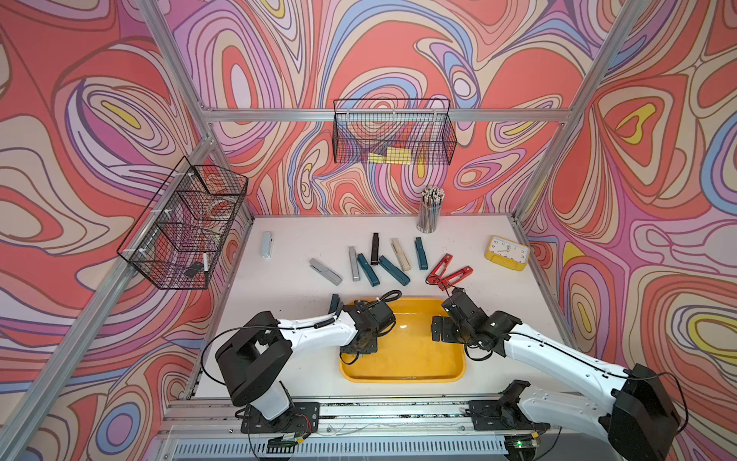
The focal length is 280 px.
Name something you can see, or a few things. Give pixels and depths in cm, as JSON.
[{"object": "dark teal pruning pliers", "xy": [334, 302], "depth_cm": 93.9}, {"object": "yellow alarm clock", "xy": [504, 252], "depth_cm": 107.2}, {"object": "pencil holder cup with pencils", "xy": [432, 197], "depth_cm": 103.8}, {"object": "yellow plastic storage tray", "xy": [408, 353], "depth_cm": 85.1}, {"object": "grey pruning pliers upright", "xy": [352, 252], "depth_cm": 107.3}, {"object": "grey pruning pliers angled", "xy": [315, 264], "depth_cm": 104.8}]
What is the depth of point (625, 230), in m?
0.737
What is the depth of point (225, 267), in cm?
108.6
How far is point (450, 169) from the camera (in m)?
1.108
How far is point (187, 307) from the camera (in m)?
0.863
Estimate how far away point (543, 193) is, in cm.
109.8
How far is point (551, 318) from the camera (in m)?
0.942
